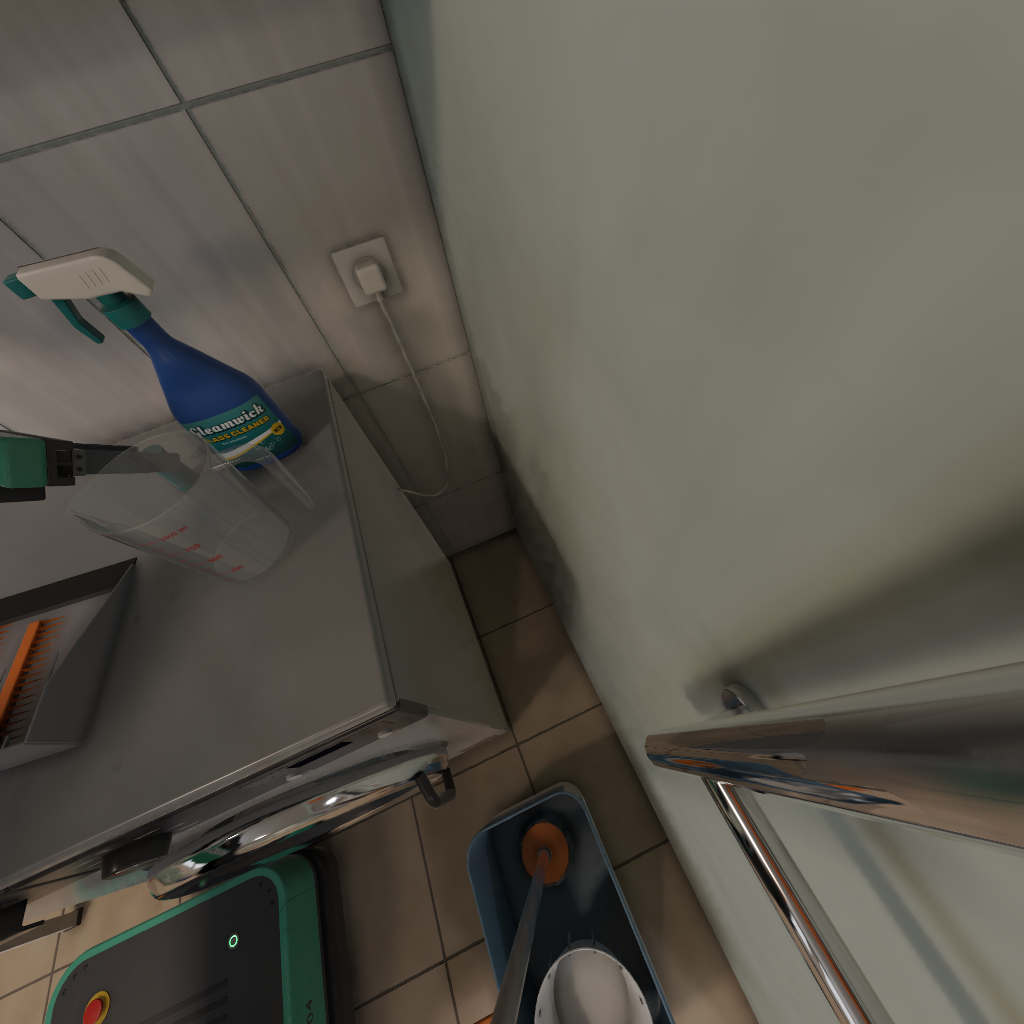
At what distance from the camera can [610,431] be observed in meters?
0.31

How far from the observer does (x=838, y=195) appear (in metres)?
0.11

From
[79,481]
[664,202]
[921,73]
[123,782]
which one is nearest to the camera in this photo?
[921,73]

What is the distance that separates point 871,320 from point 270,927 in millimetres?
1210

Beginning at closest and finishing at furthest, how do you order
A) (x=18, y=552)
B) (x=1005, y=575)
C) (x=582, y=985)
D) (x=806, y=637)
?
(x=1005, y=575)
(x=806, y=637)
(x=18, y=552)
(x=582, y=985)

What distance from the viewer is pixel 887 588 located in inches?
5.47

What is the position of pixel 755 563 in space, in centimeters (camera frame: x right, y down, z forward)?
(13.0, 2.8, 20.3)

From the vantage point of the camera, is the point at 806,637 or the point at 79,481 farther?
the point at 79,481

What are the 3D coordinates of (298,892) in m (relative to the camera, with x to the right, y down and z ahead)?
(-0.445, 0.793, 0.793)

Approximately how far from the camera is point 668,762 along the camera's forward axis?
0.25 metres

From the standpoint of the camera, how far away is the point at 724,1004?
776 mm

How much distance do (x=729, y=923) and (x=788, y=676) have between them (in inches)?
30.12

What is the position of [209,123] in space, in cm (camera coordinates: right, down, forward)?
(-34.6, -44.4, 43.5)

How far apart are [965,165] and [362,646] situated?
455 mm

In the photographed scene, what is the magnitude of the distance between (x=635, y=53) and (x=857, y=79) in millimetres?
98

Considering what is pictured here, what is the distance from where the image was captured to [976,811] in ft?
0.20

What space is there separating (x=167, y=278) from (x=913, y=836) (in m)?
0.88

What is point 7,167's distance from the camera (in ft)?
1.33

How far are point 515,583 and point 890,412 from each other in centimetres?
122.9

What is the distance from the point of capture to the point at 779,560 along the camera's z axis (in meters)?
0.18

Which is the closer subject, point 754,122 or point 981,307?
point 981,307

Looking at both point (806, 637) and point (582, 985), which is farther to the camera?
point (582, 985)

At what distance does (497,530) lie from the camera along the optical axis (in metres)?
1.38
